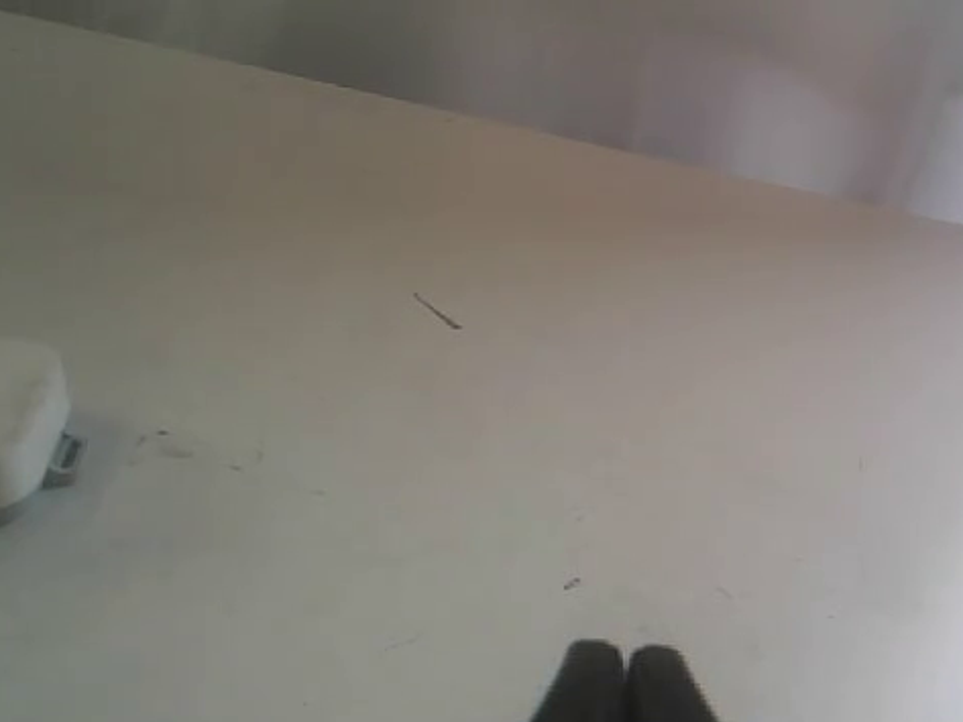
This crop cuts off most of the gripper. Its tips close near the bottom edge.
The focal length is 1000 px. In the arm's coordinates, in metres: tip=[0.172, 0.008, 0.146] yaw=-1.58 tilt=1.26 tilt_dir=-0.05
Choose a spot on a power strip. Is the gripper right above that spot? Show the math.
Power strip: at (13, 422)
Where the gripper would land: below the image
Offset right in the image: about -0.172 m
Offset up in the image: about 0.176 m
Image right, in the arm's axes = (cos(yaw), sin(yaw)) = (cos(-1.58), sin(-1.58)) = (-0.009, -1.000)
Image up, in the arm's axes = (-sin(yaw), cos(yaw)) = (1.000, -0.009)
Move = offset right * image right + offset up * image up = -0.172 * (-0.009, -1.000) + 0.176 * (1.000, -0.009) = (0.178, 0.170) m
Goal = tip + move = (0.172, 0.008) + (0.178, 0.170) = (0.350, 0.178) m
Distance to move = sqrt(0.178^2 + 0.170^2) = 0.246 m
Lined up (within 0.02 m)? 0.246 >= 0.02, so no
